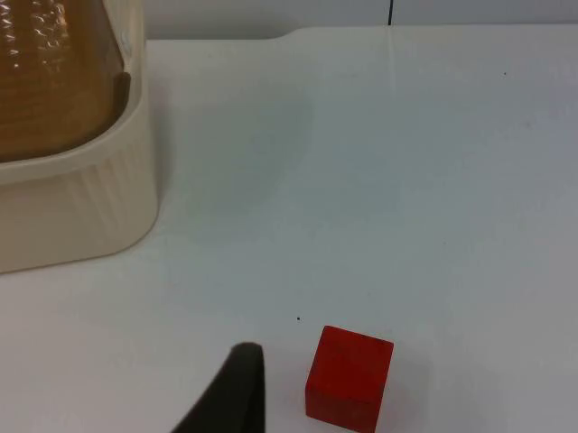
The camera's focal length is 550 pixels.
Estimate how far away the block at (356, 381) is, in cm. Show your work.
Real span ≈ 4.7 cm
Edge pixels: (309, 371), (383, 388)
Span in pixels = √((383 - 309)² + (388 - 371)²) = 76 px
Depth = focal length · real span / span in pixels = 550 · 4.7 / 76 = 34.0 cm
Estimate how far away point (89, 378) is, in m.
0.412
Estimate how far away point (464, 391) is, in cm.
39.6
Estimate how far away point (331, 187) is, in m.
0.540
